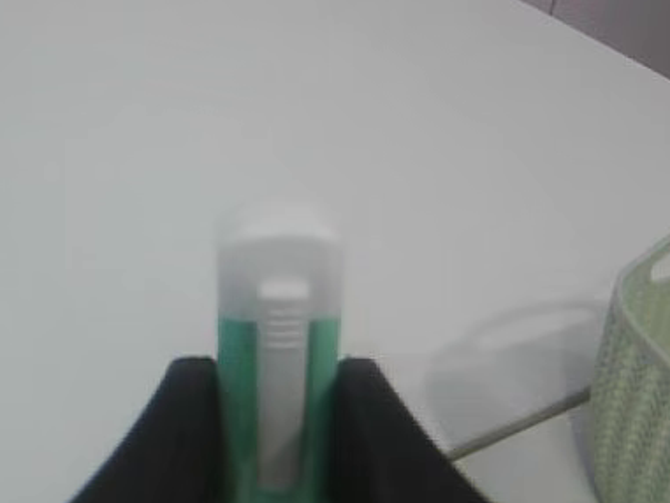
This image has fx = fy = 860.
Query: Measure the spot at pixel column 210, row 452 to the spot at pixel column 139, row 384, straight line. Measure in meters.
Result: Close to 0.285 m.
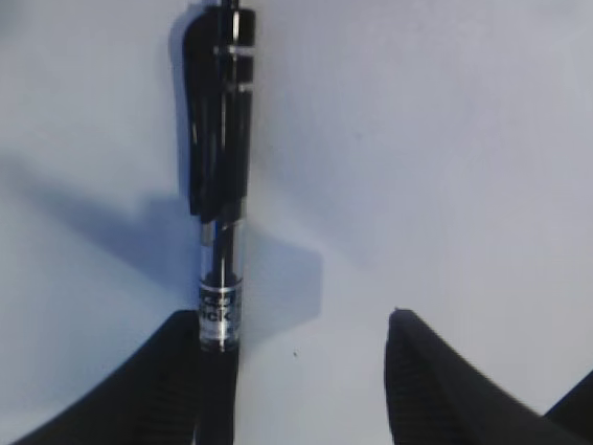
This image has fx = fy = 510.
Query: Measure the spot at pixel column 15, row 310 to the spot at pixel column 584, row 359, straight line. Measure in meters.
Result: Close to 0.176 m.
